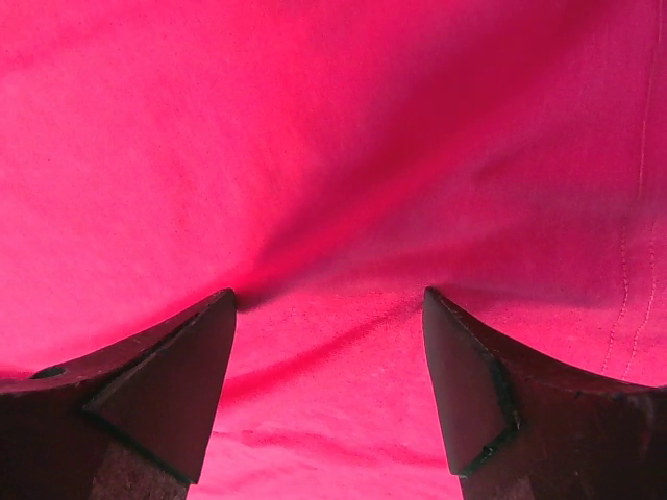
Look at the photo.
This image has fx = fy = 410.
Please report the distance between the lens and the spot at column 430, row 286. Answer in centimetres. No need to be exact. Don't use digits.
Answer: fourteen centimetres
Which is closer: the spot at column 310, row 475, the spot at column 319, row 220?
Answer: the spot at column 319, row 220
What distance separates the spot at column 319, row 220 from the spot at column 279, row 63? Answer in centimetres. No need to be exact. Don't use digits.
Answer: five centimetres
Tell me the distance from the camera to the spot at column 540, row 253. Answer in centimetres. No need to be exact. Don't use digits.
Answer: thirteen centimetres
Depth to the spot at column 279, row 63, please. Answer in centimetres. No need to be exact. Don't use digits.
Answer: eleven centimetres
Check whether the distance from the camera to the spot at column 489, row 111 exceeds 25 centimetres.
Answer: no
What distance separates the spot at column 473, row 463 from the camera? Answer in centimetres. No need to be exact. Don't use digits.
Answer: nine centimetres
